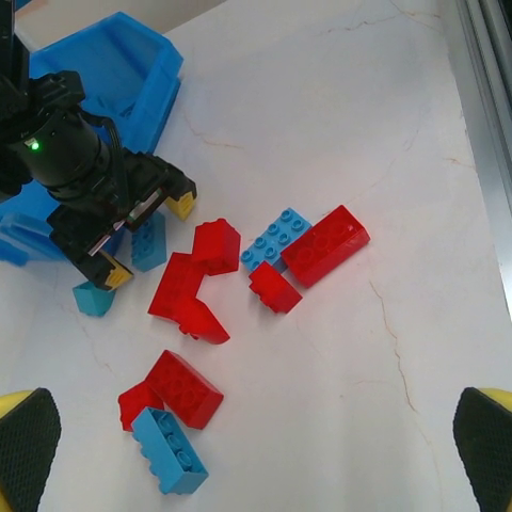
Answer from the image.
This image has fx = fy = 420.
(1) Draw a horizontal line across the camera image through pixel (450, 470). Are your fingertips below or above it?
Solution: Above
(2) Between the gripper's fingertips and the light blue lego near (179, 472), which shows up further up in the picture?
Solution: The gripper's fingertips
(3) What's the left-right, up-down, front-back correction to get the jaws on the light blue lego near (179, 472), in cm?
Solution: 5.0 cm left, then 18.8 cm down, then 12.6 cm forward
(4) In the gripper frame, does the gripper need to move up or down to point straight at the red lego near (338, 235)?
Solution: Down
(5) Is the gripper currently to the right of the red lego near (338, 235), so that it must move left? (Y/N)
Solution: N
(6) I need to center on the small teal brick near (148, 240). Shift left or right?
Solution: Left
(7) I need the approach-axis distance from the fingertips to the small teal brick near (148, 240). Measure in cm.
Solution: 33.8 cm
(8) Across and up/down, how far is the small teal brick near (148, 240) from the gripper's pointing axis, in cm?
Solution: 10.9 cm left, then 10.7 cm down
